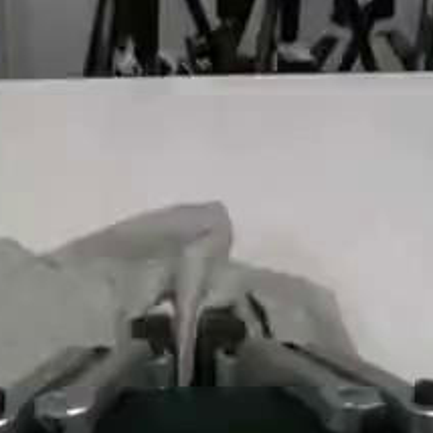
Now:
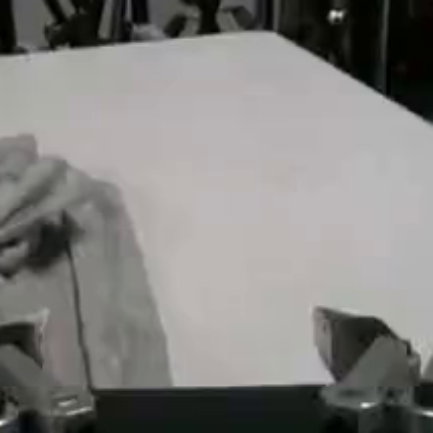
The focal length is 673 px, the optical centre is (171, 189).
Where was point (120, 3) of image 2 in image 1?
[270, 18]
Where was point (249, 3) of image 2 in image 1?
[409, 28]
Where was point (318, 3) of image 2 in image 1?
out of view
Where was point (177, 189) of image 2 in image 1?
[394, 289]
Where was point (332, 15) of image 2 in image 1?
out of view
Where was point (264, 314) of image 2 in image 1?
out of view
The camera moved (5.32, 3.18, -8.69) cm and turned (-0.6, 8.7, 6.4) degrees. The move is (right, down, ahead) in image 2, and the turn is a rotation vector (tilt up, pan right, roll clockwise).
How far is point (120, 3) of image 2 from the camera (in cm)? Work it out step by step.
Match in image 1: (270, 18)
Lens distortion: small
Corrected for the turn = (270, 18) rotated by (0.6, -8.7, -6.4) degrees = (148, 8)
Shift in x = 148 − 120 = 28 px
Pixels from centre = 148 − 171 = -23 px
Depth = (focal length × move right − pixels from centre × move ahead) / shift = (673 × 5.32 − (-23) × (-8.69)) / 28 = (3580.36 − 199.87) / 28 = 3380.49 / 28 = 120.7 cm
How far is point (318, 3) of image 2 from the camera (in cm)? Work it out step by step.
Match in image 1: out of view, so can't triangulate
Estimated depth ≈ 125.0 cm
